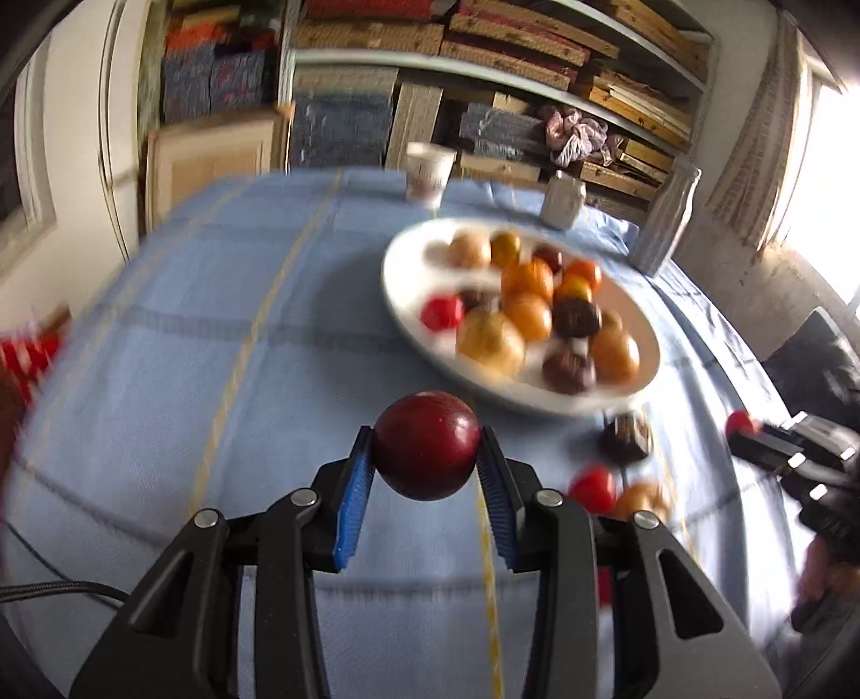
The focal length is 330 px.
**Question:** In a mirror-image copy of the picture, is the dark brown fruit @ (x=626, y=437) farther left than the dark red plum?
[A] yes
[B] no
**Answer:** [A]

**Question:** Suppose the dark red plum and the dark brown fruit @ (x=626, y=437) swapped positions. From the camera's view, which side of the dark brown fruit @ (x=626, y=437) would the dark red plum sit on, right or left?
[A] left
[B] right
**Answer:** [B]

**Question:** Of the dark brown fruit @ (x=626, y=437) and the dark red plum, is the dark red plum the one that isn't nearer the camera?
[A] yes
[B] no
**Answer:** [B]

